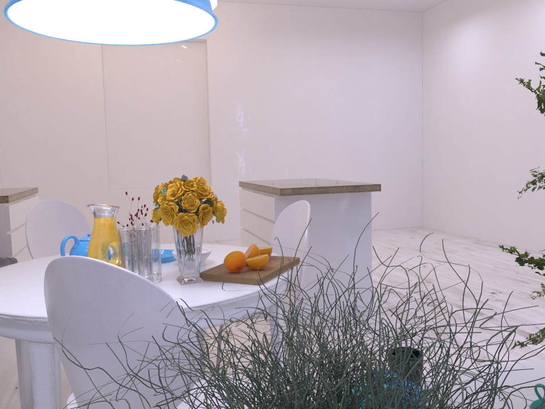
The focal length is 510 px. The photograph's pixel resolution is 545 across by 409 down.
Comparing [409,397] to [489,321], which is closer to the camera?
[409,397]

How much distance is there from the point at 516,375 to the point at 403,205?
6325mm

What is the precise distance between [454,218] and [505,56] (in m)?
2.04

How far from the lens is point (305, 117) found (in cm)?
661

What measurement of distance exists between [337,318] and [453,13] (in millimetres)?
4704

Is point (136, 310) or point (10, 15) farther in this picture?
point (10, 15)

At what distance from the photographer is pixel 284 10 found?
21.1ft

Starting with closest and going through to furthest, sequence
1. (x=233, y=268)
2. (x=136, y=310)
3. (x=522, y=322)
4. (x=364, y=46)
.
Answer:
(x=136, y=310) < (x=233, y=268) < (x=522, y=322) < (x=364, y=46)

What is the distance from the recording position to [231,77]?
248 inches

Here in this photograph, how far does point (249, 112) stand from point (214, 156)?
715 millimetres

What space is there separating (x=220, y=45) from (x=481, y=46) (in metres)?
3.05

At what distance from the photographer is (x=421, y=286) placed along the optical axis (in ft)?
13.0

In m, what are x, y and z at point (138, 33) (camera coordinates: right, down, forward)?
(-0.44, -0.57, 1.69)

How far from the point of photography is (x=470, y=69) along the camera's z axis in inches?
238

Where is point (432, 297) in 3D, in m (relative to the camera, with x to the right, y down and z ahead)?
(1.14, 0.66, 3.66)

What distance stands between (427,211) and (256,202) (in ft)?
13.6

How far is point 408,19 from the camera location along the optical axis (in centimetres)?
689

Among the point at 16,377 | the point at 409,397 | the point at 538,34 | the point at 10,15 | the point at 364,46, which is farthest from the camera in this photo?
the point at 364,46

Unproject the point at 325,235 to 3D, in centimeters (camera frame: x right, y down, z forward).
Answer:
(33, 20, 325)

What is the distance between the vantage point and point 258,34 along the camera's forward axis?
635 centimetres

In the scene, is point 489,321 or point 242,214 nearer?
point 489,321

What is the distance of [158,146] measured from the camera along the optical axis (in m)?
6.27

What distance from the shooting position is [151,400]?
1002mm
